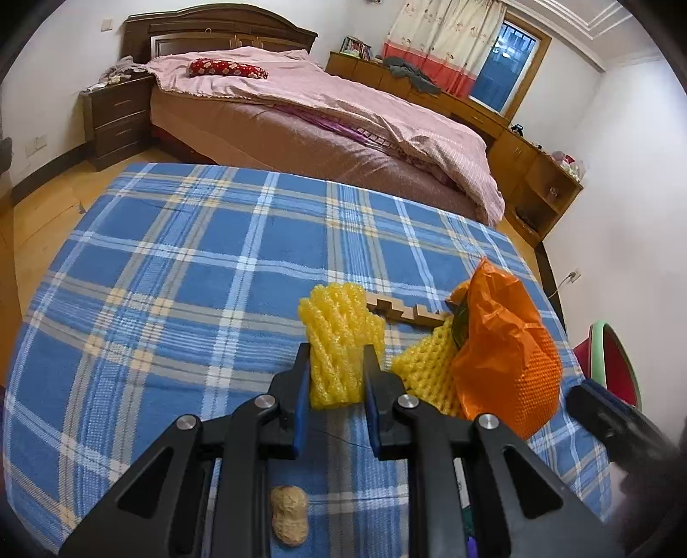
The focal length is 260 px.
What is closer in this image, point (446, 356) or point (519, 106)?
point (446, 356)

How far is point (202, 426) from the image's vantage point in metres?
0.07

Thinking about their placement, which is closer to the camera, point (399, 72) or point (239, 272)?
point (239, 272)

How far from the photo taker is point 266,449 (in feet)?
0.21

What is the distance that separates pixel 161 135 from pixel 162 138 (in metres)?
0.02

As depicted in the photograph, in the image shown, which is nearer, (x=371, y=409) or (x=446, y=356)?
(x=371, y=409)

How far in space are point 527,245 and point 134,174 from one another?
2.64 m

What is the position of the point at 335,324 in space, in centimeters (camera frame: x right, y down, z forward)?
(-0.2, 1.7, 10.7)

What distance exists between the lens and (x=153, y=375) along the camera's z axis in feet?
0.36

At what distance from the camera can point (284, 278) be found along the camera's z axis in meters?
0.18

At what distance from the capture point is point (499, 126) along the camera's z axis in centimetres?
210.9

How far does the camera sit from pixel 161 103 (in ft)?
3.06

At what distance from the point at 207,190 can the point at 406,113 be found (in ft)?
4.61

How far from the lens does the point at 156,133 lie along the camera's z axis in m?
1.11

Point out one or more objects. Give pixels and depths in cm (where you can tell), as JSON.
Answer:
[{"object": "yellow foam net", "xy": [339, 326]}, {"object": "bin", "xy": [609, 360]}, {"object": "peanut", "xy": [289, 519]}, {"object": "blue plaid table", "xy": [171, 300], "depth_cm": 14.2}, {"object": "bed", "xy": [321, 107], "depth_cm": 75.9}]

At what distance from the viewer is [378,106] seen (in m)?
1.11

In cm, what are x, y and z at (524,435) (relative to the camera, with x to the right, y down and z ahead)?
(11.8, 9.7, 11.7)

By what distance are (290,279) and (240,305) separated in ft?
0.14
